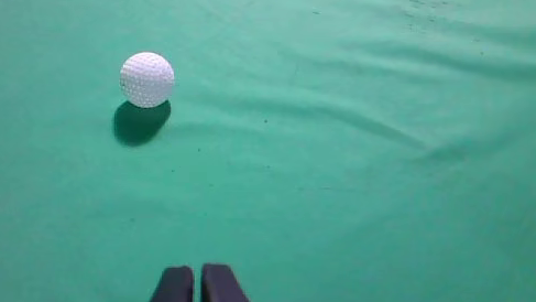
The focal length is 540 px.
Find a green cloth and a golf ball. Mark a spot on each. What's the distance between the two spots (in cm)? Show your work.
Green cloth: pixel (345, 152), depth ≈ 35.7 cm
Golf ball: pixel (146, 72), depth ≈ 37.4 cm
Offset across the image ≈ 14.3 cm
Depth offset = 37.4 - 35.7 = 1.7 cm
Straight-line distance = √(offset across the image² + depth offset²) = √(14.3² + 1.7²) = 14.4 cm
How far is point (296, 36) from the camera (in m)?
0.44
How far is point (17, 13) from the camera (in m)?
0.50
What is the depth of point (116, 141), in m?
0.38
